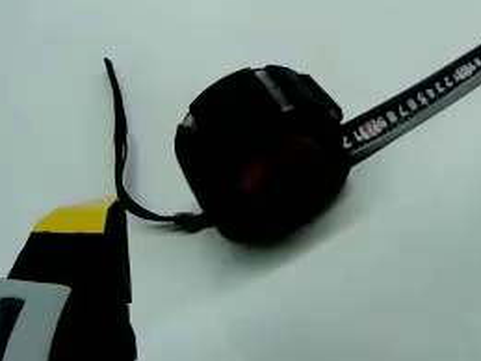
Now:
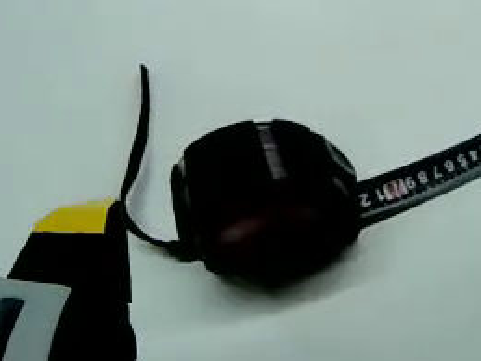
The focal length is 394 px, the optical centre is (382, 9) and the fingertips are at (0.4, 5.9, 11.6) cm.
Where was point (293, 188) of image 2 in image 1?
[298, 120]
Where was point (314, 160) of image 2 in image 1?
[310, 95]
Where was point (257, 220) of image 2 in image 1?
[264, 165]
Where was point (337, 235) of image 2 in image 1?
[335, 174]
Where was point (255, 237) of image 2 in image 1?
[262, 184]
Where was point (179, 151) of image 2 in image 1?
[176, 117]
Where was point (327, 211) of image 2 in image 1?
[325, 145]
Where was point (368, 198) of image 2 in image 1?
[348, 140]
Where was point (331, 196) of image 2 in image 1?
[329, 128]
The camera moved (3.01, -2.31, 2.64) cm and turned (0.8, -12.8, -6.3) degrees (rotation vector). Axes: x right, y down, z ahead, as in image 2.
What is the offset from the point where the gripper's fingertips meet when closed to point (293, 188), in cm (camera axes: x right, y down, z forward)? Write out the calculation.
Same point in image 1: (298, 120)
Lens distortion: noticeable, but triangulation still works here
Corrected for the turn = (298, 120) rotated by (-0.8, 12.8, 6.3) degrees = (375, 118)
Parallax in x = 375 − 293 = 82 px
Pixels from centre = 375 − 382 = -7 px
Depth = (focal length × move right − pixels from centre × move ahead) ÷ parallax = (394 × 3.01 − (-7) × 2.64) ÷ 82 = (1185.94 − (-18.48)) ÷ 82 = 1204.42 ÷ 82 = 14.7 cm
Right of the camera ≈ -3.7 cm
Down from the camera ≈ 7.3 cm
From the fingertips = (right, down, depth) − fingertips = (-3.7, 7.3, 14.7) − (0.4, 5.9, 11.6) = (-4.1, 1.4, 3.1) cm
Would closing now pinch that exact spot? no
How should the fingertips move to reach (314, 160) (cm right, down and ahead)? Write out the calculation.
Same point in image 1: (310, 95)
Lens distortion: noticeable, but triangulation still works here
Corrected for the turn = (310, 95) rotated by (-0.8, 12.8, 6.3) degrees = (389, 96)
Parallax in x = 389 − 314 = 75 px
Pixels from centre = 389 − 382 = 7 px
Depth = (focal length × move right − pixels from centre × move ahead) ÷ parallax = (394 × 3.01 − 7 × 2.64) ÷ 75 = (1185.94 − 18.48) ÷ 75 = 1167.46 ÷ 75 = 15.6 cm
Right of the camera ≈ -2.8 cm
Down from the camera ≈ 6.4 cm
From the fingertips = (right, down, depth) − fingertips = (-2.8, 6.4, 15.6) − (0.4, 5.9, 11.6) = (-3.2, 0.5, 4.0) cm
Would closing now pinch that exact spot? no
